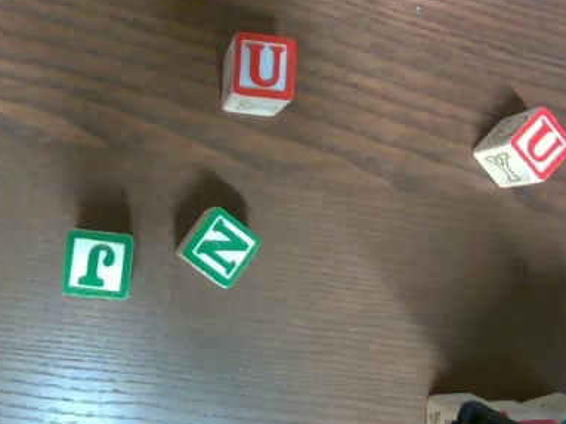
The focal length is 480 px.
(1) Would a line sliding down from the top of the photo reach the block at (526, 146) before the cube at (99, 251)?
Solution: Yes.
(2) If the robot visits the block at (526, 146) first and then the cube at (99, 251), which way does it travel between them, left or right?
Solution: Left.
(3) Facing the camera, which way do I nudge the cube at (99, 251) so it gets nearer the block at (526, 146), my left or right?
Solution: Left.
